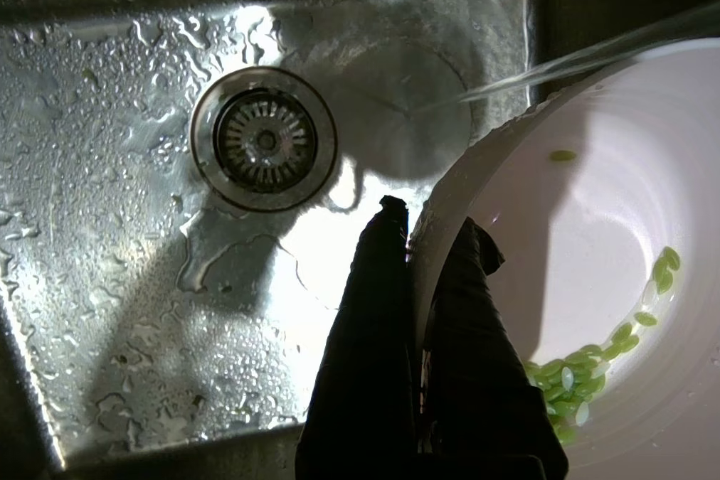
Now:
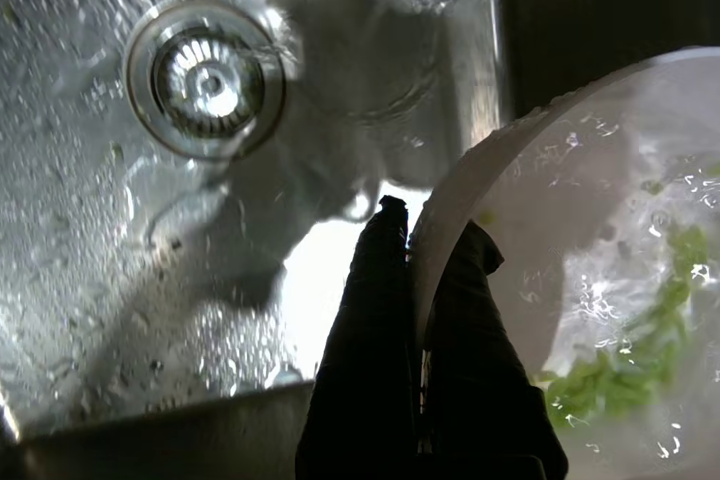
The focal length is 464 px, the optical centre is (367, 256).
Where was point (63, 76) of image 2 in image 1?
[134, 132]
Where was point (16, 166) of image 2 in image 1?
[82, 213]
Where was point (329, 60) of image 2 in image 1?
[378, 122]
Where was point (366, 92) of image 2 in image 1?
[410, 152]
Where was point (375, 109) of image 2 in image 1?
[417, 168]
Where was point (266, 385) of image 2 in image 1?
[302, 419]
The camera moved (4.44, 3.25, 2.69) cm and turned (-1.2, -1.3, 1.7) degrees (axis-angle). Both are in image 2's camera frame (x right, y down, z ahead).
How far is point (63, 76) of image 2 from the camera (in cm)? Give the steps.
Same point in image 1: (134, 132)
Lens distortion: small
Without the rotation = (134, 132) rotated by (1.2, 1.3, -1.7) degrees = (142, 130)
Shift in x = 142 - 63 = 79 px
Pixels from centre = 142 - 367 = -225 px
Depth = (focal length * move right - pixels from centre * move ahead) / shift = (464 * 4.44 - (-225) * 2.69) / 79 = (2060.16 - (-605.25)) / 79 = 2665.41 / 79 = 33.7 cm
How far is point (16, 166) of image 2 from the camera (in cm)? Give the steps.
Same point in image 1: (82, 213)
Lens distortion: small
Without the rotation = (82, 213) rotated by (1.2, 1.3, -1.7) degrees = (94, 212)
Shift in x = 94 - 16 = 78 px
Pixels from centre = 94 - 367 = -273 px
Depth = (focal length * move right - pixels from centre * move ahead) / shift = (464 * 4.44 - (-273) * 2.69) / 78 = (2060.16 - (-734.37)) / 78 = 2794.53 / 78 = 35.8 cm
